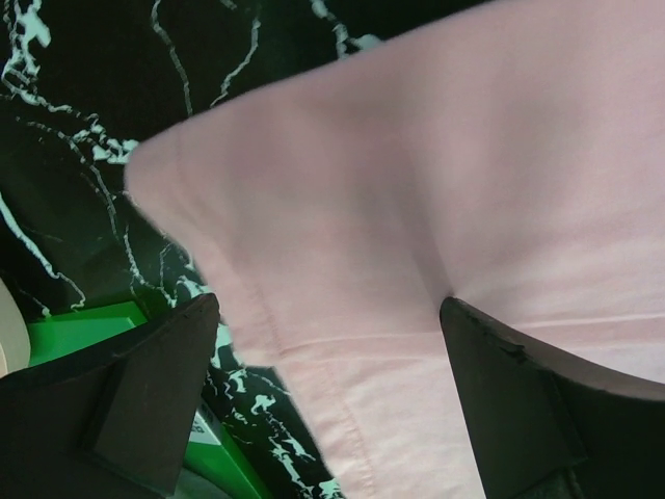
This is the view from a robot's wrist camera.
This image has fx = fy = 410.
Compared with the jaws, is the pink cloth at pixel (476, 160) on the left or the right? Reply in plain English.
With respect to the fingers, the pink cloth is located on the right.
